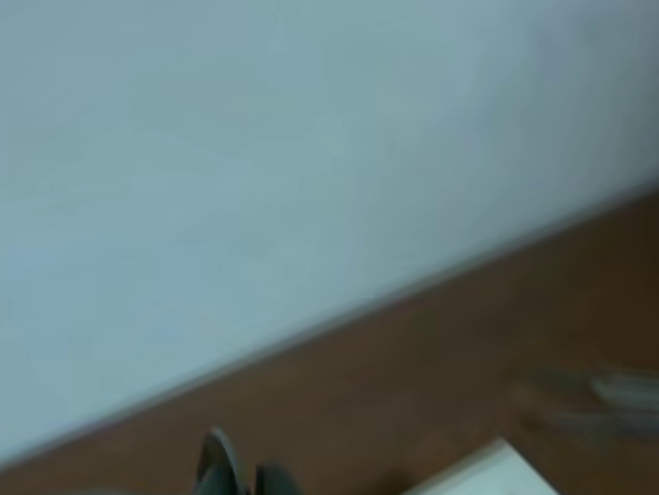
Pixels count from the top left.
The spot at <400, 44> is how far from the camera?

38.5cm from the camera.

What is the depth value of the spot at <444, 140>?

Maybe 45.2cm.

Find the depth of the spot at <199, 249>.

37.5cm or so.

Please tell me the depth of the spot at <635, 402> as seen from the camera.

It's 44.4cm away.

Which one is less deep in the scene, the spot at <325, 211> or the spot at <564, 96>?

The spot at <325, 211> is in front.

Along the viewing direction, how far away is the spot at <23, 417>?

It's roughly 36.1cm from the lens.

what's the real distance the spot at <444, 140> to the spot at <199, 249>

About 19.2cm apart.

